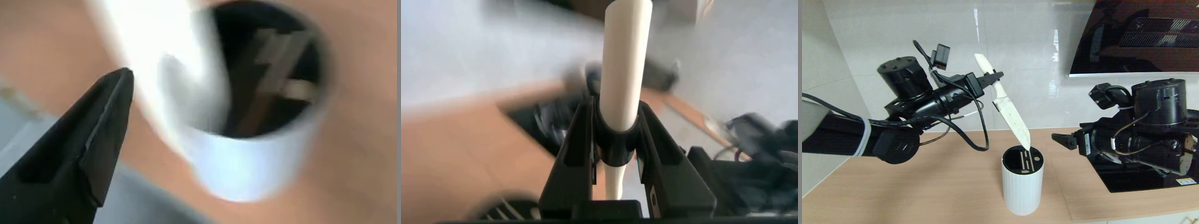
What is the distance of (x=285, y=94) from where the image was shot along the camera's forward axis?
0.964ft

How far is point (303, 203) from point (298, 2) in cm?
34.1

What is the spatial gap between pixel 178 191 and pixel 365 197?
0.235 m

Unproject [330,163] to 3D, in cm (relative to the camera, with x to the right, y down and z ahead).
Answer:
(17.4, 6.8, 45.8)

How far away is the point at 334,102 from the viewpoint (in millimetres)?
494

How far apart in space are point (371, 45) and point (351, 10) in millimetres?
78

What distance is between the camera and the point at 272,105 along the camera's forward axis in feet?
0.972

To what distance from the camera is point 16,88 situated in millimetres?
586

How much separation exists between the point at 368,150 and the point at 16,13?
2.091 ft

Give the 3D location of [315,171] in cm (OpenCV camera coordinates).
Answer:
(15.2, 7.8, 45.6)

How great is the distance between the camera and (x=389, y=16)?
0.551 m

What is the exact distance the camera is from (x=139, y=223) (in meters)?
1.226

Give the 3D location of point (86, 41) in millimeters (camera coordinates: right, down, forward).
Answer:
(-185, -119, 621)

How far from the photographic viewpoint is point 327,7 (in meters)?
0.580

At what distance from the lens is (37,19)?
2.182 ft

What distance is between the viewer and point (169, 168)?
483 millimetres

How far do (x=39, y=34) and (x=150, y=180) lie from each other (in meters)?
0.353
